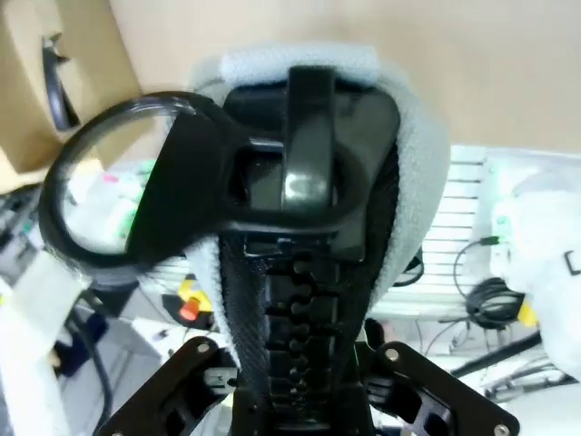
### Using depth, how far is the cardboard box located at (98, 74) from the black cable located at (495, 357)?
Straight line: 77.5 centimetres.

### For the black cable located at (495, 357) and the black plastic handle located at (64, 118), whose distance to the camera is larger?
I think the black cable.

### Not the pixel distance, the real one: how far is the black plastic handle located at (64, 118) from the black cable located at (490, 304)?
roughly 73.4 centimetres

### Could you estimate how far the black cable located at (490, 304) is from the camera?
55.5 centimetres.

